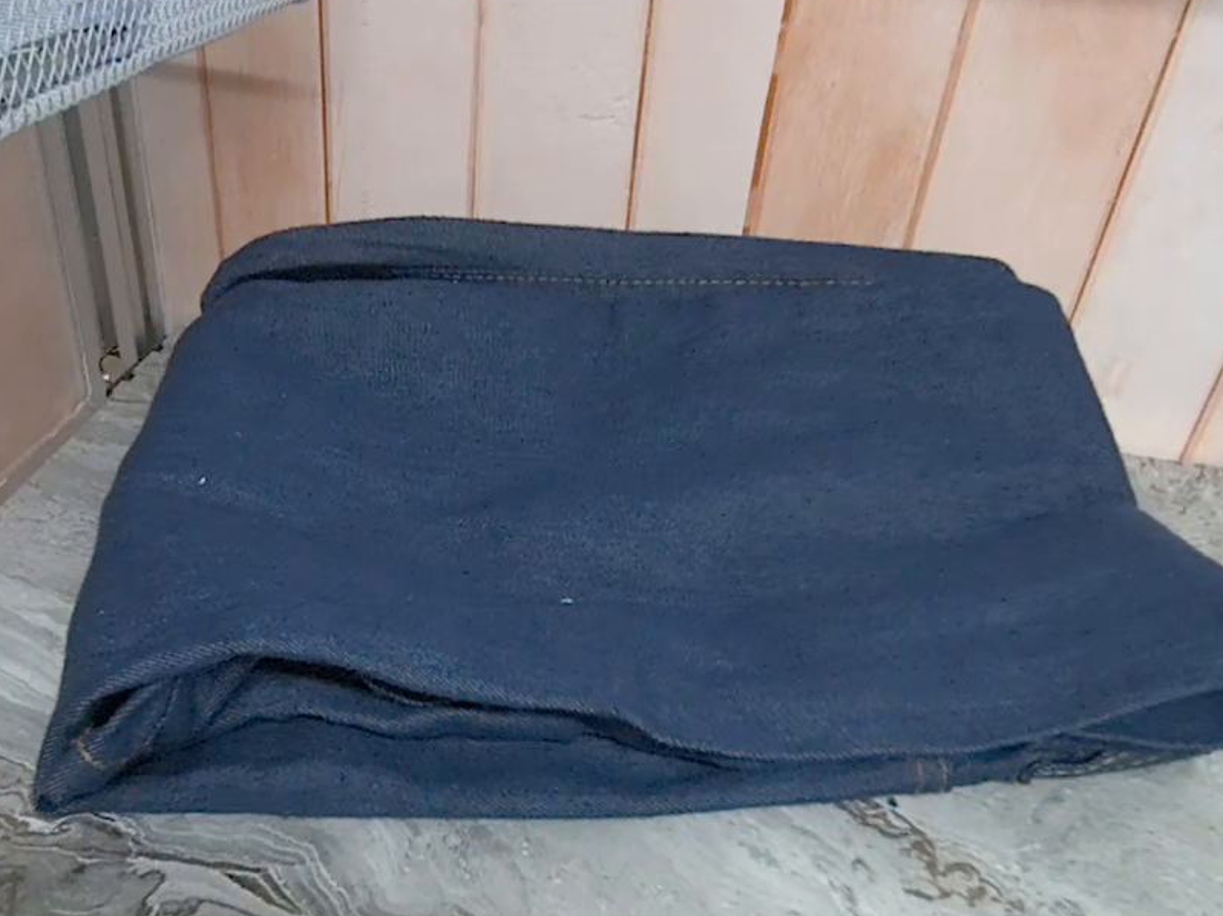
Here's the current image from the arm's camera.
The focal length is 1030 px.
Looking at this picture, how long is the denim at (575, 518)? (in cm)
about 30.0 cm

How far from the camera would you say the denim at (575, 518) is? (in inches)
about 12.1 in

